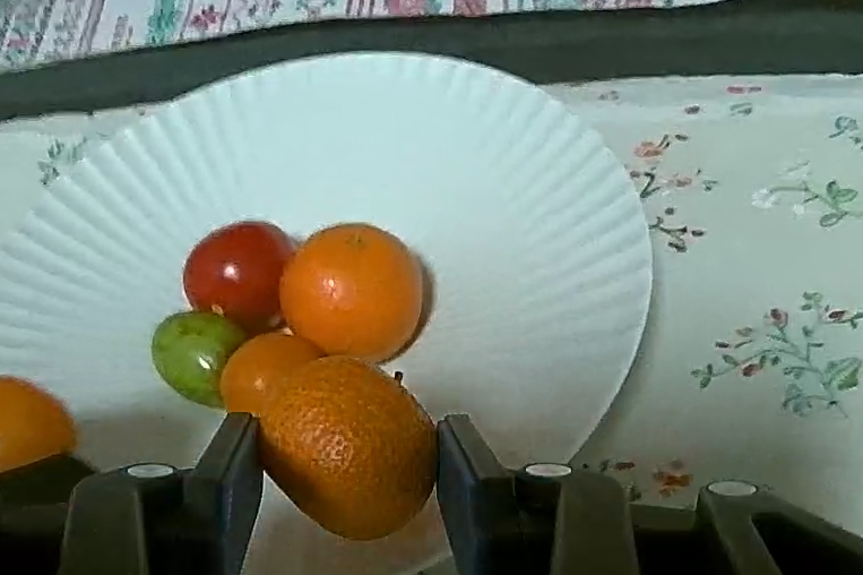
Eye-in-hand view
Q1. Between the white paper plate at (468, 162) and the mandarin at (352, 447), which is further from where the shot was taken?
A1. I'd go with the white paper plate.

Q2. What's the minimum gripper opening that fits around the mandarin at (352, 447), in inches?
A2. Looks like 1.3in.

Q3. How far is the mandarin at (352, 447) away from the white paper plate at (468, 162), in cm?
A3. Just about 16.0cm.

